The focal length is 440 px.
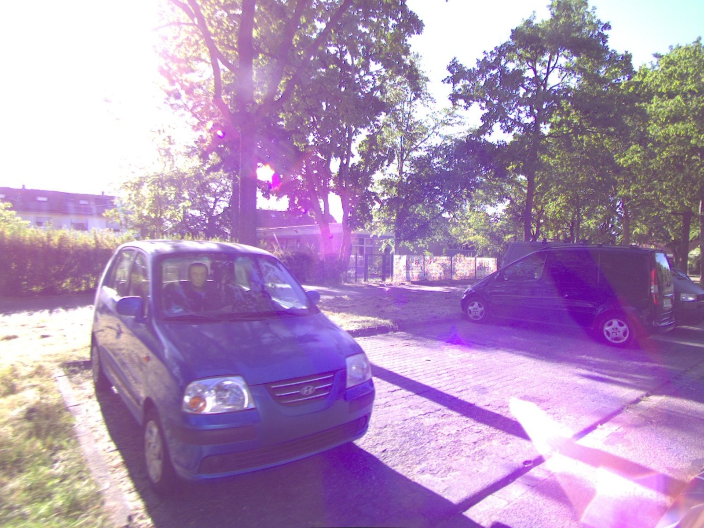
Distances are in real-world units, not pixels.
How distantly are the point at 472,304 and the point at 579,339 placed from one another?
244cm

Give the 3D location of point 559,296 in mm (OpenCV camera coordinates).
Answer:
(4127, 625, 8604)

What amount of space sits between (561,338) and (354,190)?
1749cm

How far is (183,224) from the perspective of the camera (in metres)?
35.5

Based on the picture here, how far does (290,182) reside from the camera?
22351 mm

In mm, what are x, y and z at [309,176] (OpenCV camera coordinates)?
(-2175, -4301, 22170)

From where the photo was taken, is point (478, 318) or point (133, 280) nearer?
point (133, 280)

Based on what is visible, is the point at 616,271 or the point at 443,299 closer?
the point at 616,271

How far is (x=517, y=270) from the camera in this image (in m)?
9.43

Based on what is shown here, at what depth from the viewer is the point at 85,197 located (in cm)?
6212

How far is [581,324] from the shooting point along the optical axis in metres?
8.37

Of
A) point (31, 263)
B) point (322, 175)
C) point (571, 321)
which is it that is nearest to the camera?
point (571, 321)

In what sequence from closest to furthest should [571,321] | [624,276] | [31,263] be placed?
[624,276], [571,321], [31,263]

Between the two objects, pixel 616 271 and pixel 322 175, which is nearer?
pixel 616 271

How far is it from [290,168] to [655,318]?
1772 cm

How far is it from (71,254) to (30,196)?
57.0 metres

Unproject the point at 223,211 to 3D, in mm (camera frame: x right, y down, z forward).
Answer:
(-10178, -3994, 34717)

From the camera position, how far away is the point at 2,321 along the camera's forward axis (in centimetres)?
813

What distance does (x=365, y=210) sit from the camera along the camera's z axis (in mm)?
23699

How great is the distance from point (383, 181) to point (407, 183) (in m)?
1.81

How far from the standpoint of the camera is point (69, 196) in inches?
2409

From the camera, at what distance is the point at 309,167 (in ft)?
70.2

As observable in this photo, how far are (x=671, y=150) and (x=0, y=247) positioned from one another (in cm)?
2361
